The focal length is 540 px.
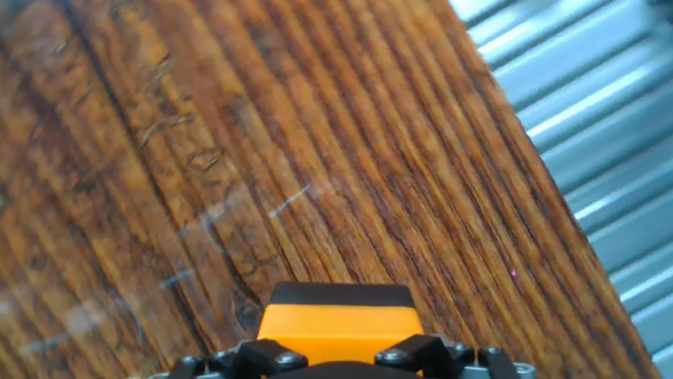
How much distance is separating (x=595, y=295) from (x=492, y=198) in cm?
11.9

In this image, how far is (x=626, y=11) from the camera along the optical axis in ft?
1.459

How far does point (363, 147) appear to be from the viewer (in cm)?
45.6

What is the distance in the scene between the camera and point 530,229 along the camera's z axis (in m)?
0.455

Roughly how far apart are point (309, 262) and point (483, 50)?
22.9cm

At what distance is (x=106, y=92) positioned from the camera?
46.0cm

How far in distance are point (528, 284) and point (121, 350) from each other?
1.151ft

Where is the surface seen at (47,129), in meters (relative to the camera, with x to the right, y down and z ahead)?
(-0.240, -0.050, 0.463)

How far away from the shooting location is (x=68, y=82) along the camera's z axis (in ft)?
1.509

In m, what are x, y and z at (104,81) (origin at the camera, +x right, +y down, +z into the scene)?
(-0.192, -0.089, 0.459)

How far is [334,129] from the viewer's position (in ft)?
1.496

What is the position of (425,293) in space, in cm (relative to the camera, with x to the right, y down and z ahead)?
(7.5, 8.9, 46.0)

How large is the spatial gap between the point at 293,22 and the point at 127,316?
285 mm

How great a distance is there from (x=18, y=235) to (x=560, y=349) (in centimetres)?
46.7

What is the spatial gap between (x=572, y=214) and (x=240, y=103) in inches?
11.53

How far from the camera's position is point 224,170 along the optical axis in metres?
0.460

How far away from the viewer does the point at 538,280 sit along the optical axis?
45.6cm

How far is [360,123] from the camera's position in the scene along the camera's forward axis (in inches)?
17.91
